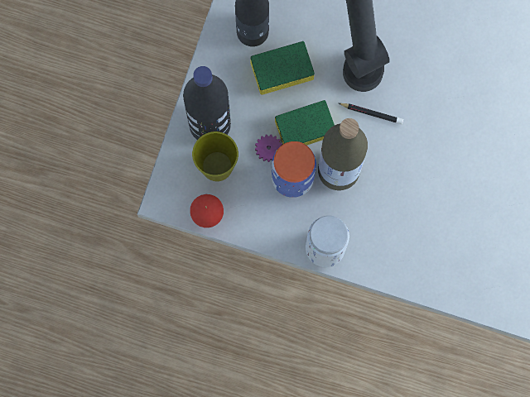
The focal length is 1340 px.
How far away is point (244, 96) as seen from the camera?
244.2 centimetres

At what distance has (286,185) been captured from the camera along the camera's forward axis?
2.314 meters

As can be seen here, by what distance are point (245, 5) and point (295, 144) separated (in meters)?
0.254

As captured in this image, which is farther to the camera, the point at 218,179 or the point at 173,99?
the point at 173,99

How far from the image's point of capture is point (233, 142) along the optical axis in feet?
7.639

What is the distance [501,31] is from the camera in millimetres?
2469

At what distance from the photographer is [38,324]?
3.283 meters

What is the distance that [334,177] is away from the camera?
2.311m

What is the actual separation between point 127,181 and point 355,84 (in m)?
1.085

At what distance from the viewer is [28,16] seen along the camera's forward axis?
344.7 cm

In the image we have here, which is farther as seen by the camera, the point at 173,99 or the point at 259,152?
the point at 173,99

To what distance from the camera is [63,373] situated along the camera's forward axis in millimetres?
3259

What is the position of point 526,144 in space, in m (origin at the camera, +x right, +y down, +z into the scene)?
(0.474, -0.098, 2.425)

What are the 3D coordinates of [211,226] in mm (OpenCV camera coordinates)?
(-94, 49, 2360)

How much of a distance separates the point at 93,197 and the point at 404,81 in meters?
1.152

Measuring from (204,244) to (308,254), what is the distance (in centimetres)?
100.3
